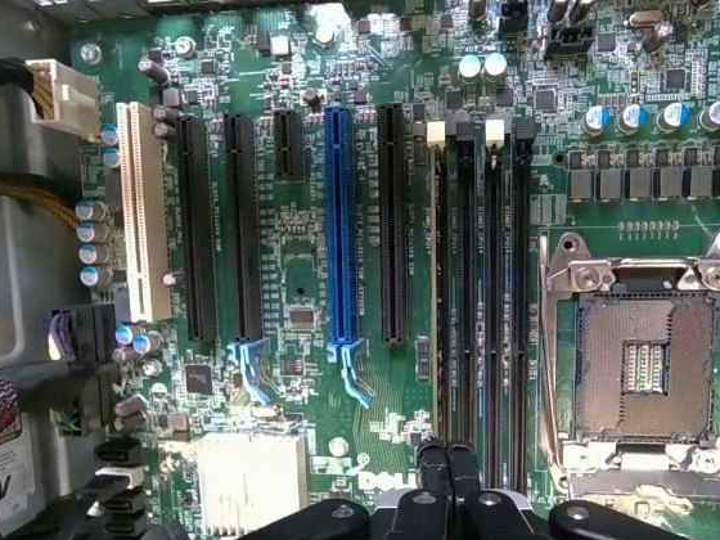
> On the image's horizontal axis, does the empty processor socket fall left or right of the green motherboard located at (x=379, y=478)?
right
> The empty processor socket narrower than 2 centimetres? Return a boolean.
false
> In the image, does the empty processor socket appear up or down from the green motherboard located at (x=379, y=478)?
up
